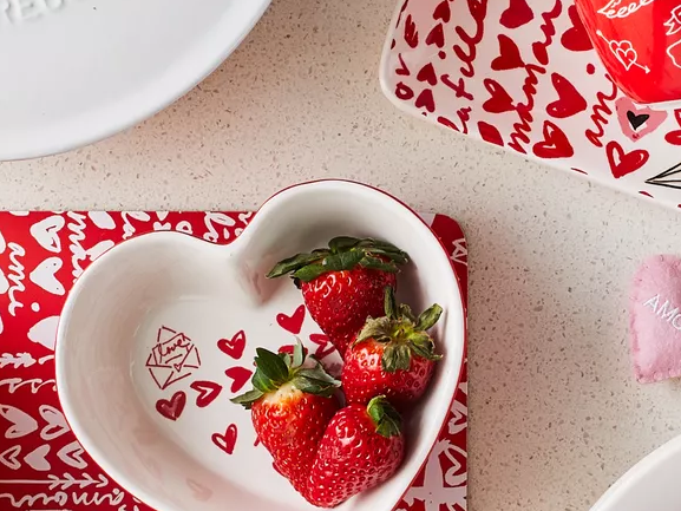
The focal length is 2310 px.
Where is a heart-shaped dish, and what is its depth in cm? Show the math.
Pixel: (223, 334)
Opposite edges: (85, 447), (446, 253)
Apparent span = sqrt((446 - 85)**2 + (447 - 253)**2) = 410 px
Physical span ~ 14.5 cm
Distance = focal length * physical span / apparent span = 2310 * 14.5 / 410 = 81.7 cm
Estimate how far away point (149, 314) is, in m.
0.832
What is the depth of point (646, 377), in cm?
83.7
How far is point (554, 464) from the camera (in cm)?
84.2
